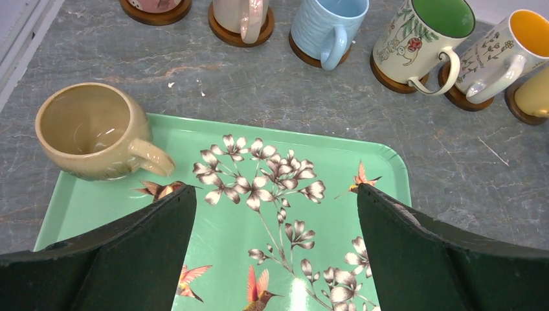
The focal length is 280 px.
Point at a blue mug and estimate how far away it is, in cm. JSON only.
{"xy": [328, 19], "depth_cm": 38.4}
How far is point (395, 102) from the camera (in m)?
0.474
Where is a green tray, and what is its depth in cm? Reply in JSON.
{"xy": [233, 243], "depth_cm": 34.1}
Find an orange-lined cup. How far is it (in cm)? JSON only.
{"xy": [509, 52], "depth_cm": 40.1}
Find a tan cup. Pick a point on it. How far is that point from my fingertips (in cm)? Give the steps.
Where the fingertips would meet: at (275, 191), depth ~ 14.9 cm
Tan cup: at (92, 127), depth ~ 33.2 cm
Forward = object depth - fingertip depth = 33.2 - 14.9 = 18.3 cm
Right of the fingertips ~ -22.2 cm
Down from the fingertips ~ -5.3 cm
Distance = sqrt(forward**2 + right**2 + down**2) = sqrt(18.3**2 + (-22.2)**2 + (-5.3)**2) = 29.3 cm
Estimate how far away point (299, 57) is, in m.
0.464
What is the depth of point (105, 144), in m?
0.344
